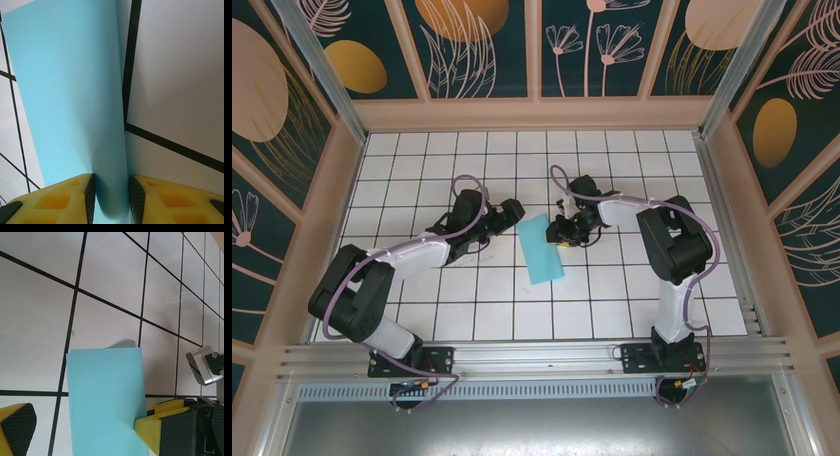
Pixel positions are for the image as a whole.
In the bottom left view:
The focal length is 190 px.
Prompt: Checking alignment with the paper plane located at (106, 395): does the arm go left or right? Use a full sentence.
Response: Horizontally, the paper plane located at (106, 395) is offset from the gripper to the left.

Prompt: The paper plane located at (106, 395) — how far ahead of the fingertips along the approach axis (centimetres)? Use a full sentence.
Response: In the gripper's forward direction, the gap from the tips to the paper plane located at (106, 395) measures 8.3 cm.

